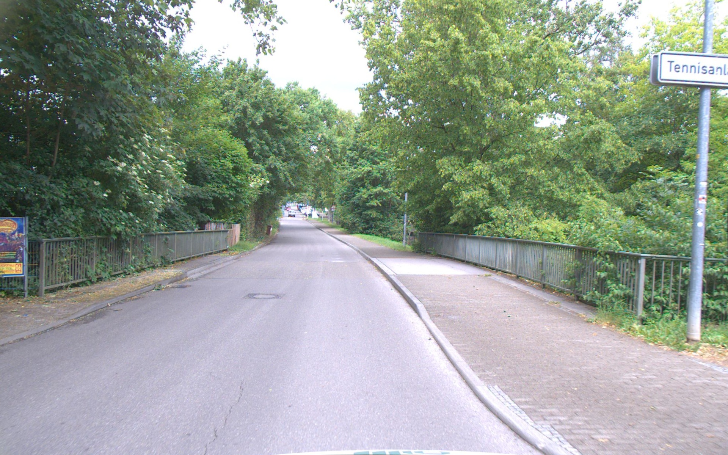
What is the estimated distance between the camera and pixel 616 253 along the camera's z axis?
10106 millimetres

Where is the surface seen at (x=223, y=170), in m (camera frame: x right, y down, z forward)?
(-6.70, -2.33, 27.90)

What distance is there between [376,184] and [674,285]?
53.7 metres

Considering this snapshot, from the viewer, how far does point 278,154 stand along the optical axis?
40989mm

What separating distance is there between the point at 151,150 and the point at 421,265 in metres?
9.56

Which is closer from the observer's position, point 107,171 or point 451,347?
point 451,347

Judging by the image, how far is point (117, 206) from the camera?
45.1 feet

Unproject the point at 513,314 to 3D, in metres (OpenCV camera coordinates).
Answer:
(2.32, 1.39, 9.85)

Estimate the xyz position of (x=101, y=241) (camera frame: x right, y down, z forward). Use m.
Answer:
(-5.89, 0.37, 13.42)

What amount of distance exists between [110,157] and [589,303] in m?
9.90

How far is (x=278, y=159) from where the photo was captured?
130ft

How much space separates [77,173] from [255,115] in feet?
86.7

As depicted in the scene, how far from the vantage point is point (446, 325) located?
29.3 ft

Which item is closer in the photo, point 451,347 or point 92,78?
point 451,347

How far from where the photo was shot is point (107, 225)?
46.7 ft

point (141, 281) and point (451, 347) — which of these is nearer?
point (451, 347)

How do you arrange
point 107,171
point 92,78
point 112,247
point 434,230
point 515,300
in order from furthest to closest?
1. point 434,230
2. point 112,247
3. point 107,171
4. point 515,300
5. point 92,78

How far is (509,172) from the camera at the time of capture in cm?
2247

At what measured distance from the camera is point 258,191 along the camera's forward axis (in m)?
35.9

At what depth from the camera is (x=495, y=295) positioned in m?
12.1

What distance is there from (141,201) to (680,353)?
11850mm

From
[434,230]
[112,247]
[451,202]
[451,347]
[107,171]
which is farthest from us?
[434,230]

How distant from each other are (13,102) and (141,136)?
96.3 inches
